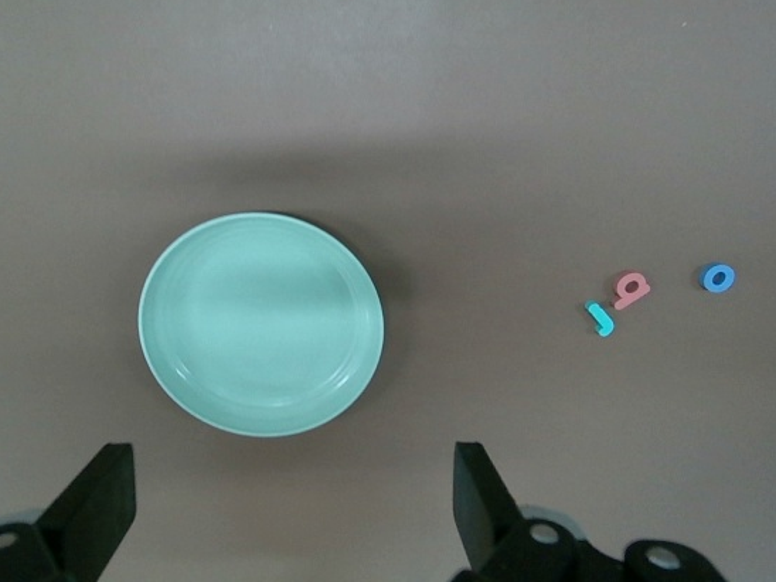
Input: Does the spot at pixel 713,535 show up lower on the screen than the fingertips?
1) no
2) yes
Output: 2
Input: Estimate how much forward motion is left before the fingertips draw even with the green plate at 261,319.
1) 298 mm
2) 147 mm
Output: 1
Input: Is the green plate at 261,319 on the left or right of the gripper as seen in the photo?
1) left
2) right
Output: 1
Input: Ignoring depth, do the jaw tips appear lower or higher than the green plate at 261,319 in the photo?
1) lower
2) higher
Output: 1
